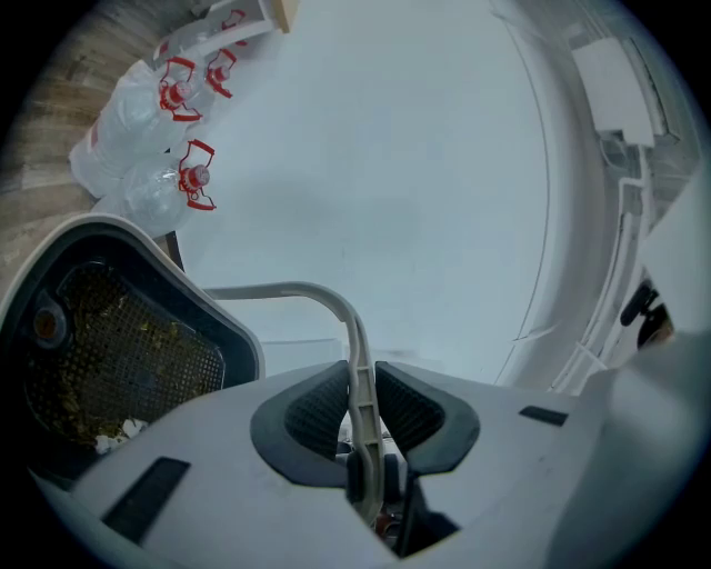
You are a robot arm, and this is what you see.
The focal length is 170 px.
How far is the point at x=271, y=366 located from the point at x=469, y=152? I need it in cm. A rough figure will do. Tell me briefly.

The estimated distance from the point at x=469, y=152 to the point at x=271, y=366 is 140 centimetres.

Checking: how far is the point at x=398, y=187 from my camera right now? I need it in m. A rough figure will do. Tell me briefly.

From where the picture was taken, the point at x=398, y=187 is about 0.58 metres away.

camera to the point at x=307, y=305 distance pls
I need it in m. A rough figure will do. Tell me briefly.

The depth of the point at x=307, y=305 is 0.71 metres.

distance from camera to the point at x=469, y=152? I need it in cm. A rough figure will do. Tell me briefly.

Seen from the camera, the point at x=469, y=152 lies at a depth of 53 centimetres.

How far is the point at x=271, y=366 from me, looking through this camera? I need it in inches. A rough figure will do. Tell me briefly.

Along the camera's viewing axis, the point at x=271, y=366 is 31 inches out.

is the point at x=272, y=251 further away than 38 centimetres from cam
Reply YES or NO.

YES.

